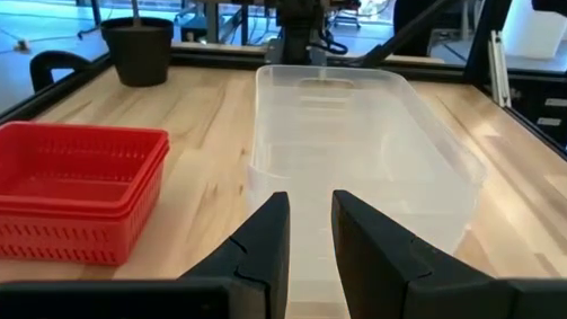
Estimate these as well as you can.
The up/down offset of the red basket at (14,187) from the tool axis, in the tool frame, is 3.8 in down.
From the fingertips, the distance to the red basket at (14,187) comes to 13.5 in.
